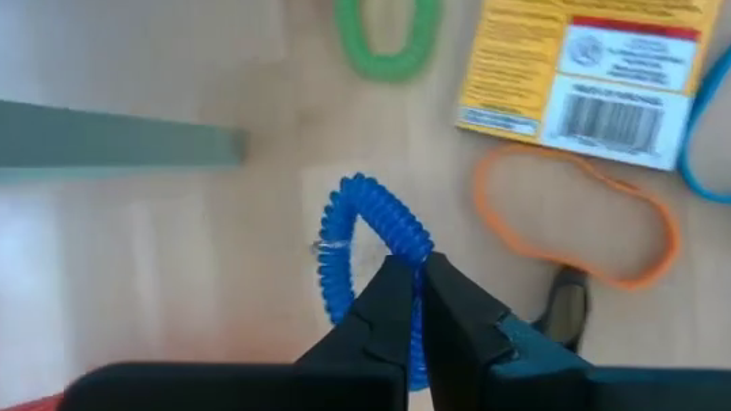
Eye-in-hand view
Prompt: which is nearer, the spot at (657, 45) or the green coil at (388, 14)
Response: Going with the spot at (657, 45).

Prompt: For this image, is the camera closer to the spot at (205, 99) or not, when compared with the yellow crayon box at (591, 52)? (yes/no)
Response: no

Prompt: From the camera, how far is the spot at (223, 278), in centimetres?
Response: Roughly 20.1 cm from the viewpoint.

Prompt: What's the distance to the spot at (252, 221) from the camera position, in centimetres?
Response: Approximately 19.4 cm.

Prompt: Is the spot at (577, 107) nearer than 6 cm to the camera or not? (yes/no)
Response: no

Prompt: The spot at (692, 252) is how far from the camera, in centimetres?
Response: It's roughly 14.4 cm from the lens.

